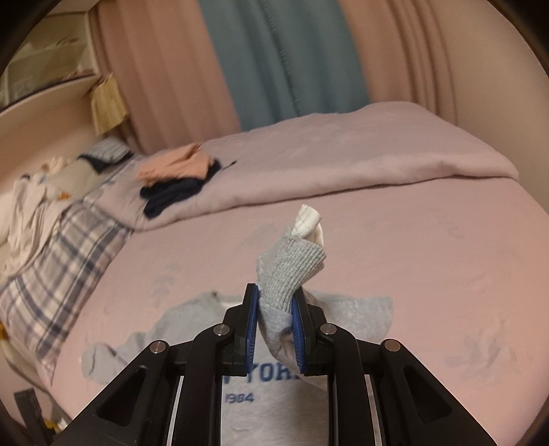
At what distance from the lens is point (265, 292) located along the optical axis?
0.103 meters

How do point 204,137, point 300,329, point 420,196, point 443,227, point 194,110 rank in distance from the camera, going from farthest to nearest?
point 204,137, point 194,110, point 420,196, point 443,227, point 300,329

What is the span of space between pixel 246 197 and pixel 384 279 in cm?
44.8

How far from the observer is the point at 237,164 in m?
0.783

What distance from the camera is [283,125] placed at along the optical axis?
104.7cm

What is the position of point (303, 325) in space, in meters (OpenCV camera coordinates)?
(0.011, 0.034, 0.075)

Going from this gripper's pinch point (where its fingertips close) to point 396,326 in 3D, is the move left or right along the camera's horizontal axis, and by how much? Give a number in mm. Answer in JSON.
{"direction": "right", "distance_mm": 177}

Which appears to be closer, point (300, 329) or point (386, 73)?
point (300, 329)

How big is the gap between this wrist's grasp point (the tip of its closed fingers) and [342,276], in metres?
0.259

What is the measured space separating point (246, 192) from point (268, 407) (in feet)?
1.785

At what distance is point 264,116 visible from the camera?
1136 millimetres

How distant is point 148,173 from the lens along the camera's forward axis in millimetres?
622

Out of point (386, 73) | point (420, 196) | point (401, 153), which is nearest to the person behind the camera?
point (420, 196)

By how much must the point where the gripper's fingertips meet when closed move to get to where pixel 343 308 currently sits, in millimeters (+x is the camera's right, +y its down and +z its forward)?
(105, 73, 170)

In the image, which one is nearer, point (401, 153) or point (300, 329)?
point (300, 329)

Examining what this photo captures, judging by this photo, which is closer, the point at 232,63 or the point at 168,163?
the point at 168,163

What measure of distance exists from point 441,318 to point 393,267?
0.132m

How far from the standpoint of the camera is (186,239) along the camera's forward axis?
2.002 ft

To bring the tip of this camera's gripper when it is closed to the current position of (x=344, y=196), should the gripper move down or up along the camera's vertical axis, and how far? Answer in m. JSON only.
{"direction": "up", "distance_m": 0.143}

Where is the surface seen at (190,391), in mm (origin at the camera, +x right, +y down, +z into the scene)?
(-23, 42, 43)

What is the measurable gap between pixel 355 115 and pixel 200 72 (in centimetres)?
97.6

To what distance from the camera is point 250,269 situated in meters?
0.436

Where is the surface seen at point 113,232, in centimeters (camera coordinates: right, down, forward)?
(-66.4, -1.5, 68.9)

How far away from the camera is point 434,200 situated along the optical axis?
1.389 feet

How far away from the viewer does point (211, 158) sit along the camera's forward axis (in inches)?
28.59

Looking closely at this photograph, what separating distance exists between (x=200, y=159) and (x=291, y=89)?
761 mm

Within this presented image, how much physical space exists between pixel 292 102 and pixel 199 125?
0.636 metres
